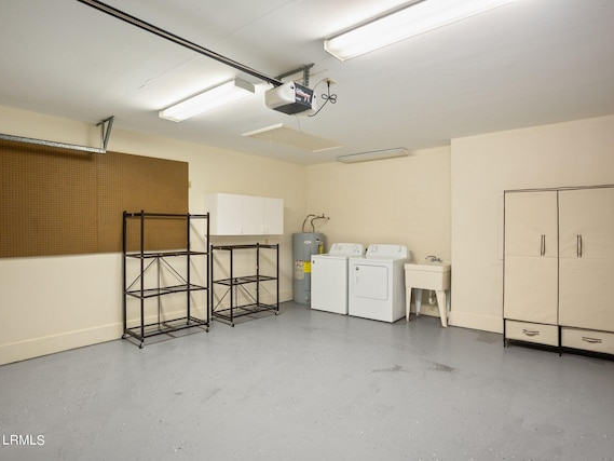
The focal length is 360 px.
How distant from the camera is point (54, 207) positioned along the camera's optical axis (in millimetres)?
3755

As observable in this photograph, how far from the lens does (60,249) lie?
3.79 meters

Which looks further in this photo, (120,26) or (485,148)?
(485,148)

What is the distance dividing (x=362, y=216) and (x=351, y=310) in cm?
167

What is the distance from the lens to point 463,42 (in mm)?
2237

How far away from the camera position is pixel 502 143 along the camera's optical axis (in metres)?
4.39

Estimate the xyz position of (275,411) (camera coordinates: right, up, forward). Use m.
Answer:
(-0.22, -1.28, 2.54)

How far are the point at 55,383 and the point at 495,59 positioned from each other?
424 centimetres

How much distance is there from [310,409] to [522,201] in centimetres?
316

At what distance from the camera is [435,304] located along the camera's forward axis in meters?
5.34

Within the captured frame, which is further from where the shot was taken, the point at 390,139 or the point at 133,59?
the point at 390,139

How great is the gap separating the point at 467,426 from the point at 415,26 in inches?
97.1

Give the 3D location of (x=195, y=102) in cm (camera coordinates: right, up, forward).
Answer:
(-99, 114, 318)

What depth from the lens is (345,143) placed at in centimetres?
491

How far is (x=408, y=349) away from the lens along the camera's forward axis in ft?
12.7

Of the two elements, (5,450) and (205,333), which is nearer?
(5,450)

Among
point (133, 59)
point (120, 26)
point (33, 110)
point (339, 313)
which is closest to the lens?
point (120, 26)

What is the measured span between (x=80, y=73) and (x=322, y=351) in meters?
3.29

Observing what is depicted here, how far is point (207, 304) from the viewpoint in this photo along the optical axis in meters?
4.37

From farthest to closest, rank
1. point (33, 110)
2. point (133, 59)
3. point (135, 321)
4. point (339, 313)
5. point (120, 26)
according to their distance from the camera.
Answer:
point (339, 313), point (135, 321), point (33, 110), point (133, 59), point (120, 26)

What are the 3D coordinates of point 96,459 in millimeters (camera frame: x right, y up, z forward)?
(-1192, -1295, 2018)

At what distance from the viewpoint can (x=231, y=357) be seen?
358 centimetres

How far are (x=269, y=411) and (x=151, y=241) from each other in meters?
2.88
